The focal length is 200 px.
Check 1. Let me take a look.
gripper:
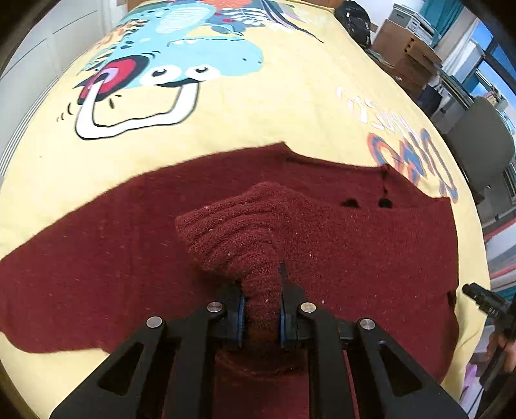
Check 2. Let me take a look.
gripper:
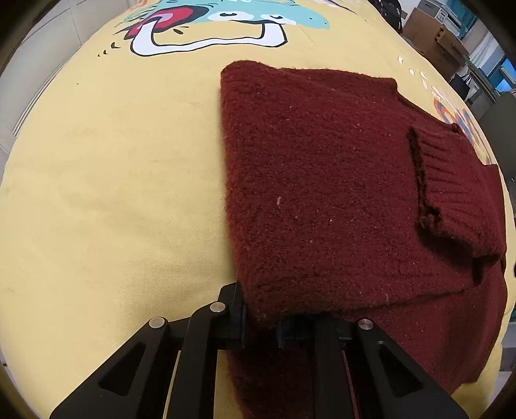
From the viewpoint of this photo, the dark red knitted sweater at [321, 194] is 99 mm away.
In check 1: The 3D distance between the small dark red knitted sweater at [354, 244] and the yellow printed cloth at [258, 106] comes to 243 mm.
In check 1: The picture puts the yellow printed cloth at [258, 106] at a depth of 278 mm.
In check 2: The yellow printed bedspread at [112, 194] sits 115 mm from the camera.
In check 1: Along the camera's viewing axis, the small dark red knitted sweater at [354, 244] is 183 mm out.
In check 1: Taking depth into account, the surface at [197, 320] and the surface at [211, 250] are 49 mm apart.
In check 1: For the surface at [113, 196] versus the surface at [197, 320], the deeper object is the surface at [113, 196].
